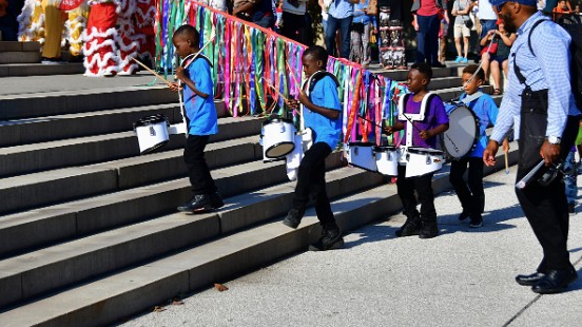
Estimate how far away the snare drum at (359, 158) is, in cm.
900.8
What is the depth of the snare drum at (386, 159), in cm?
907.8
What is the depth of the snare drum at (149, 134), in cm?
871.9
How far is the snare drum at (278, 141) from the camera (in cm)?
865.6
